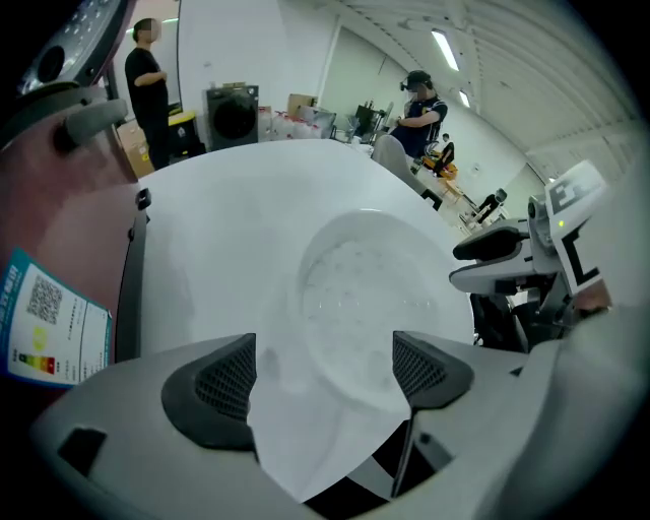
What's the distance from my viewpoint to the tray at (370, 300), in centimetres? It's 13.8 centimetres away.
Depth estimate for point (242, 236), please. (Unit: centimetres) Its depth is about 18.0 centimetres.
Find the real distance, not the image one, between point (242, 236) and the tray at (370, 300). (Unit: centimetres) Estimated: 16.8 centimetres.
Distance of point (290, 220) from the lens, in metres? About 0.212 metres from the camera.
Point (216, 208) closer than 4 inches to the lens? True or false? false
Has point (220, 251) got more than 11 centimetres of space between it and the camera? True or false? true
